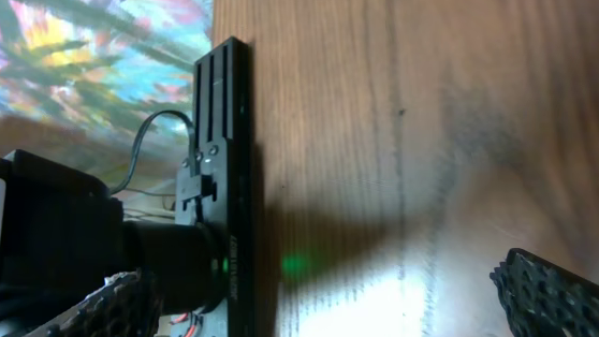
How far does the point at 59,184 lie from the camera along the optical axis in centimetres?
17.4

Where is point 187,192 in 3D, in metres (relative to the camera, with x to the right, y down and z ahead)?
(-0.090, 0.019, 0.284)

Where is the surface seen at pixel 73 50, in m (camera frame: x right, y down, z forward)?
(-0.570, -0.297, 0.892)

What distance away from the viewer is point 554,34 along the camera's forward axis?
0.166 metres

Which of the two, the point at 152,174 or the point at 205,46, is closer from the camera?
the point at 205,46

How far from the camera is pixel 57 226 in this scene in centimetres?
16.7

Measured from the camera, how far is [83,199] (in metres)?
0.183

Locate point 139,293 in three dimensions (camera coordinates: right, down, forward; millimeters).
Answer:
(-42, 33, 93)

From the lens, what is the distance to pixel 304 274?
0.780 feet

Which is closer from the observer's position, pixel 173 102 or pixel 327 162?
pixel 327 162

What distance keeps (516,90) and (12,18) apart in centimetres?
101.2

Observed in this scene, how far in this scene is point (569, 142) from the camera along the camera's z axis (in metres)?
0.154

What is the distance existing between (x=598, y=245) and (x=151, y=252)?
0.756 feet

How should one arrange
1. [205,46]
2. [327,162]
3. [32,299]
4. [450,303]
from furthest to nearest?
[205,46] → [327,162] → [450,303] → [32,299]

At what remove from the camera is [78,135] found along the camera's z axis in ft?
4.390

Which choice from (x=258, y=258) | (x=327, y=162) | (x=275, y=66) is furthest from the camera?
(x=275, y=66)

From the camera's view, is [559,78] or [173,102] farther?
[173,102]

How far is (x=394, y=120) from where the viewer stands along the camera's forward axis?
21.6 centimetres

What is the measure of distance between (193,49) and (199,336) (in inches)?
31.66

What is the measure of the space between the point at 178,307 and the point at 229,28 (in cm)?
27.2

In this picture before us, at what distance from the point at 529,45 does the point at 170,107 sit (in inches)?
46.48

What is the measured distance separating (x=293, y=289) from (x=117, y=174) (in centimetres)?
172.7

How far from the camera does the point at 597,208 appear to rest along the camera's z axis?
14.3cm
